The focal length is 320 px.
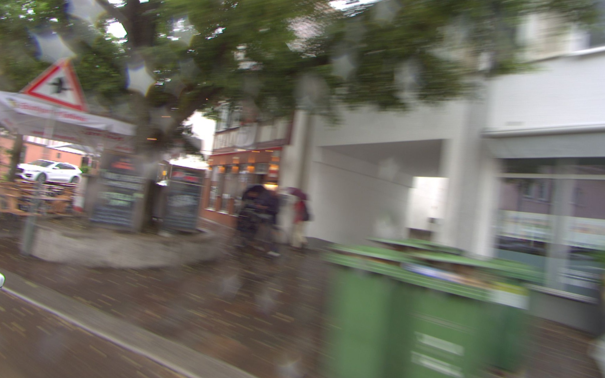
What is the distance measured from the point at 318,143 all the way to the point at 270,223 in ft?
10.4

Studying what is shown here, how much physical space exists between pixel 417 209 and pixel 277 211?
9.19 metres

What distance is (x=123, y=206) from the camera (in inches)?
213

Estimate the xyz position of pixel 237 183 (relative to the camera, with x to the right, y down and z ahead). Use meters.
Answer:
(-2.57, -0.22, 12.60)

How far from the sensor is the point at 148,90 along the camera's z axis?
21.0 ft

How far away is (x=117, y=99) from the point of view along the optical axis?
6.87 meters

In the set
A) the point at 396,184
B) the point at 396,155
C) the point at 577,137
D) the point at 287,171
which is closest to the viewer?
the point at 577,137

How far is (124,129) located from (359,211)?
24.5 ft

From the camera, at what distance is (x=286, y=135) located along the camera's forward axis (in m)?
10.2

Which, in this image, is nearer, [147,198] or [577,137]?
[577,137]

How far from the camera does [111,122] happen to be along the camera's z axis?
22.1 feet

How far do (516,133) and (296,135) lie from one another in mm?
6151

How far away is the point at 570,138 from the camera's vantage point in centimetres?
529

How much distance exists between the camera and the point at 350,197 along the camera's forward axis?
426 inches

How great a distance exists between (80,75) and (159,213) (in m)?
3.25

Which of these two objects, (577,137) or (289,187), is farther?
(289,187)

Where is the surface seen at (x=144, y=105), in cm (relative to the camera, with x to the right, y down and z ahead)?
(-312, -159, 634)

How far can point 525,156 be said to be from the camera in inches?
224

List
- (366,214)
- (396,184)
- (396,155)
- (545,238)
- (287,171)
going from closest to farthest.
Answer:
(545,238) < (396,155) < (287,171) < (366,214) < (396,184)

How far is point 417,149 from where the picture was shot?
27.2 ft

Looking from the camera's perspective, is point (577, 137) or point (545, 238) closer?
point (577, 137)

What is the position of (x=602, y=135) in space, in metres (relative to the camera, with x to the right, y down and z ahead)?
(4.70, -0.81, 4.99)

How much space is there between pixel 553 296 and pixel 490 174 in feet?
7.50
